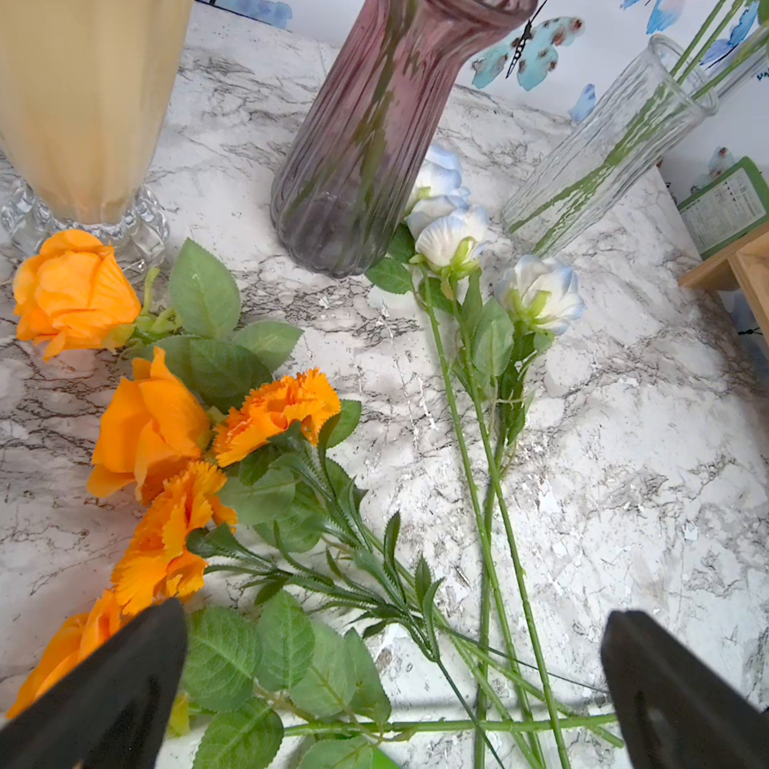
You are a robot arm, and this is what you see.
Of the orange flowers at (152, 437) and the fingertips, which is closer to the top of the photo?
the orange flowers at (152, 437)
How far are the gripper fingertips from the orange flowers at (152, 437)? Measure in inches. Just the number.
7
